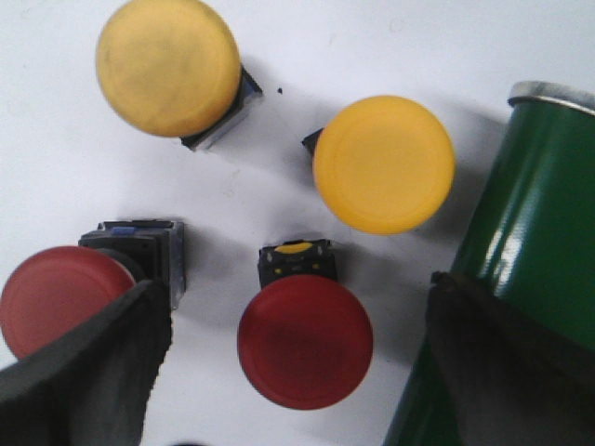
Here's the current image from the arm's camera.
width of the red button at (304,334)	0.038m.
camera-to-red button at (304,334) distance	0.127m.
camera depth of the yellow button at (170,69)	0.122m.
